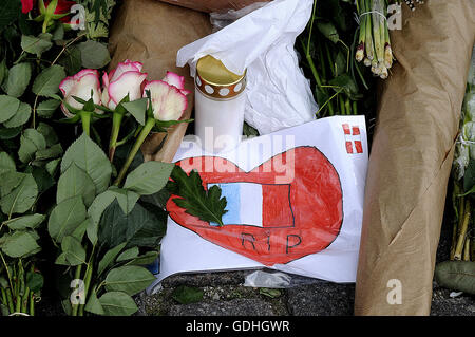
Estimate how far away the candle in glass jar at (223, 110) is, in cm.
245.9
